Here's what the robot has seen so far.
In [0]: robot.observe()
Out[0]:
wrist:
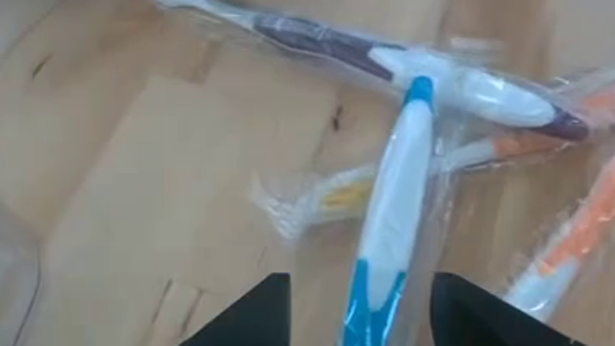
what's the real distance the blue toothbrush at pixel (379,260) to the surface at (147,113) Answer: 10.4 centimetres
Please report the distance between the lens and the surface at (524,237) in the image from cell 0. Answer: 15.3 centimetres
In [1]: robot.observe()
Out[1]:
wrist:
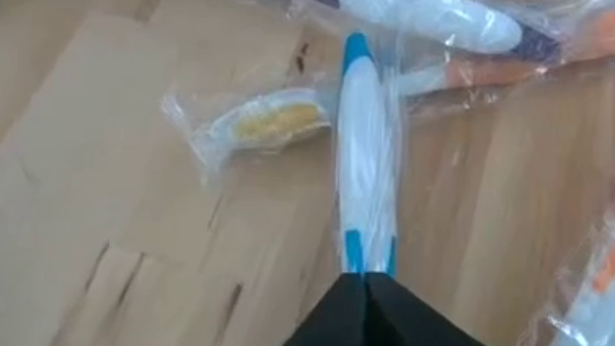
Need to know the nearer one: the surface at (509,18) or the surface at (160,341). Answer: the surface at (160,341)
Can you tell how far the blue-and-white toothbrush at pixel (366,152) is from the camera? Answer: 13.4 centimetres
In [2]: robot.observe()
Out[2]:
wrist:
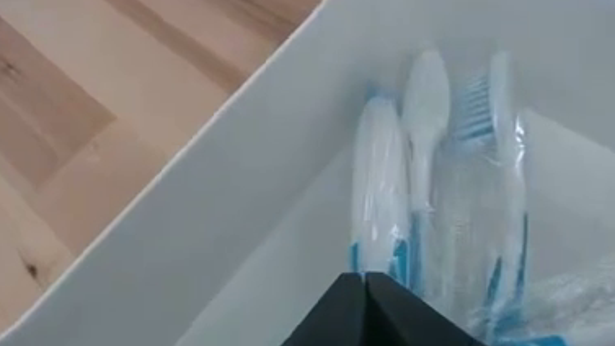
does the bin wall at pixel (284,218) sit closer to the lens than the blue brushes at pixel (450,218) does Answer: no
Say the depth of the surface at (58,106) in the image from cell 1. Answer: 15.7 centimetres
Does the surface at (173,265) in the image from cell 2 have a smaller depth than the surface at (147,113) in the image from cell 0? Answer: yes
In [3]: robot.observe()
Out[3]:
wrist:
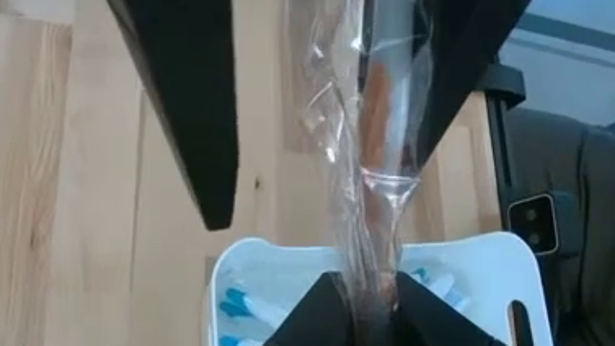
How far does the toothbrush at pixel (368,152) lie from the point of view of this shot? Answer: 8.8 centimetres
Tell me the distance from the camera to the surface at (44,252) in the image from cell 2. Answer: 17.7 centimetres
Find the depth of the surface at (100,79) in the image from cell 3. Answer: 34.3 centimetres
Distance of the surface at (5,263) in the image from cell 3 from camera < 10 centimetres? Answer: no
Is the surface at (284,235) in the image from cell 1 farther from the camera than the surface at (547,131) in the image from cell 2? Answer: no
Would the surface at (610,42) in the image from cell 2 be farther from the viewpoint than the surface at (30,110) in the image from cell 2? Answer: no
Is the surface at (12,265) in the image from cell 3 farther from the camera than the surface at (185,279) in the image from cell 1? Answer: yes
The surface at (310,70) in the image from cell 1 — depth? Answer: 15.6 centimetres
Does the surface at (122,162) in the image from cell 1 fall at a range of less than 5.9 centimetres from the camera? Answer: no
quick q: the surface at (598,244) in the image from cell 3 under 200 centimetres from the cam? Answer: yes
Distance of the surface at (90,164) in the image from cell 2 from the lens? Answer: 19.1 centimetres
